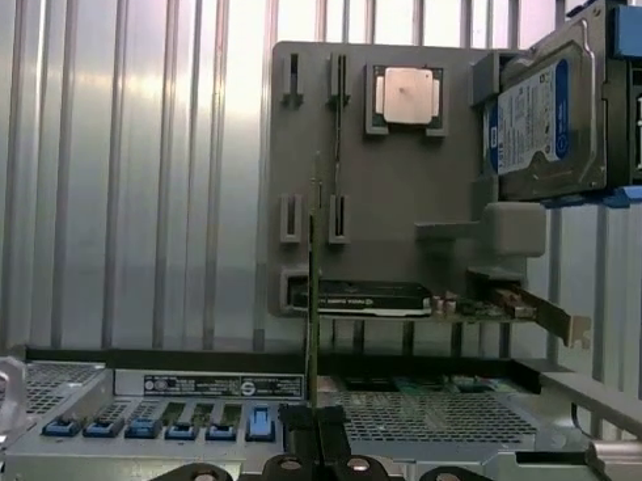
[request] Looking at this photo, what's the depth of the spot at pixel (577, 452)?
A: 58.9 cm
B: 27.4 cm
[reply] B
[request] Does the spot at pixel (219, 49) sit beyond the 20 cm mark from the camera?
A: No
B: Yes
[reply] B
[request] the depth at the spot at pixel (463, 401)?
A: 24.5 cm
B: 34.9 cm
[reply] B
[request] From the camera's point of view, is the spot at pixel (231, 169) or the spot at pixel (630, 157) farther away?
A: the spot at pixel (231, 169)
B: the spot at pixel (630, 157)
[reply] A
